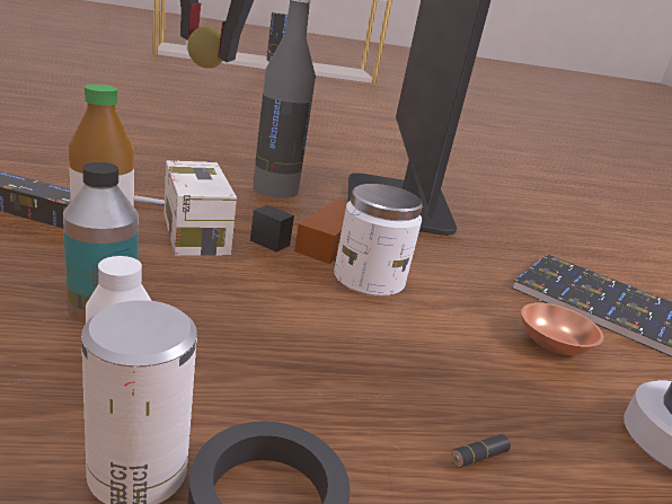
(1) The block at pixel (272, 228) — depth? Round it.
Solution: 72 cm
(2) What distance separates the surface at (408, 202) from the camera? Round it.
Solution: 65 cm
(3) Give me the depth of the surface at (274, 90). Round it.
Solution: 84 cm
